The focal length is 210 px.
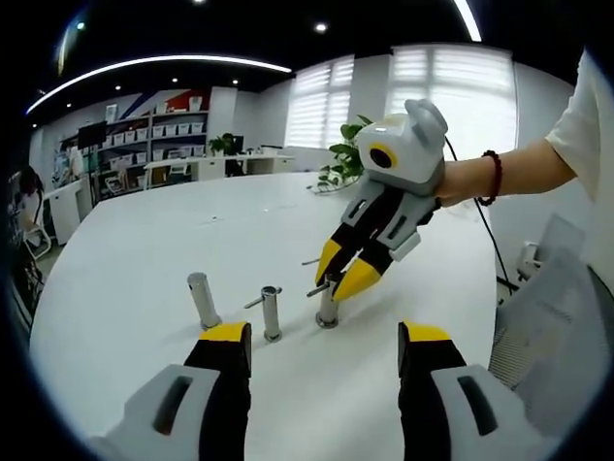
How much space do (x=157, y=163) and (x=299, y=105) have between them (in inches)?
117.54

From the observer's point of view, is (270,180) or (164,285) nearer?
(164,285)

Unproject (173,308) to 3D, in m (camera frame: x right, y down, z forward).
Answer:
(-0.167, 0.094, 0.201)

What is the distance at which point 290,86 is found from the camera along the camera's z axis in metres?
3.89

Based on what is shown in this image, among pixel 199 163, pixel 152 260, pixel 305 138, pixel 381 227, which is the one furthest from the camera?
pixel 305 138

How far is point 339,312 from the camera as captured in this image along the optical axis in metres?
0.23

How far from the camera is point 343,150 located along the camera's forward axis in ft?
2.60

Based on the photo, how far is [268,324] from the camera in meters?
0.18

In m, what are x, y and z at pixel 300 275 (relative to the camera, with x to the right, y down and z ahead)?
(-0.010, 0.066, 0.298)

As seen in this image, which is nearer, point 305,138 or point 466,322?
point 466,322

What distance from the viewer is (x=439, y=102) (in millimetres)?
1729

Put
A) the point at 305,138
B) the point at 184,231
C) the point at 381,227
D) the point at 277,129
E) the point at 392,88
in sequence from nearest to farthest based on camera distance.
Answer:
the point at 381,227 → the point at 184,231 → the point at 392,88 → the point at 305,138 → the point at 277,129

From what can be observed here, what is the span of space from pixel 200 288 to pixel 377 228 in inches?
7.31

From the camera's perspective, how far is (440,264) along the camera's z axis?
1.147 feet

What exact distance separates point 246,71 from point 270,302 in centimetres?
578.5

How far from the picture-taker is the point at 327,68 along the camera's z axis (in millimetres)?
2984

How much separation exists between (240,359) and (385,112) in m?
3.03

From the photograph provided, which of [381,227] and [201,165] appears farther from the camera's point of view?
[201,165]

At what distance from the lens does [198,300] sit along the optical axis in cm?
16.8

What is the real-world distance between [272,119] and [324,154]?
7.207 ft

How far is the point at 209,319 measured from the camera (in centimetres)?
17.9

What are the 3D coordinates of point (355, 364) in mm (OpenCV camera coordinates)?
(45, 128, 162)

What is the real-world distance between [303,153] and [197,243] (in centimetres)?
383.8
